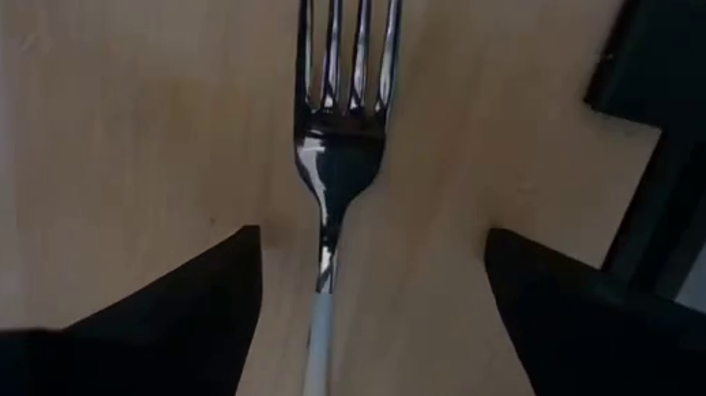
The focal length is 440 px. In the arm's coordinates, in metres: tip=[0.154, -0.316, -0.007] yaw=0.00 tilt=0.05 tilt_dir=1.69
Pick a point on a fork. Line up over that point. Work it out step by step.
Fork: at (344, 128)
Going straight down, the gripper lands at: (382, 240)
Error right in the picture ≈ -0.010 m
Error up in the picture ≈ 0.031 m
Picture right, in the arm's axes = (cos(yaw), sin(yaw)) = (cos(0.00), sin(0.00)) = (1.000, 0.000)
Picture up, in the arm's axes = (-sin(yaw), cos(yaw)) = (0.000, 1.000)
Move = error right * picture right + error up * picture up = -0.010 * (1.000, 0.000) + 0.031 * (0.000, 1.000) = (-0.010, 0.031) m
Target = tip + move = (0.154, -0.316) + (-0.010, 0.031) = (0.144, -0.285) m
Length of the move = sqrt((-0.010)^2 + 0.031^2) = 0.033 m
Already lined up (within 0.02 m)? 0.033 >= 0.02, so no
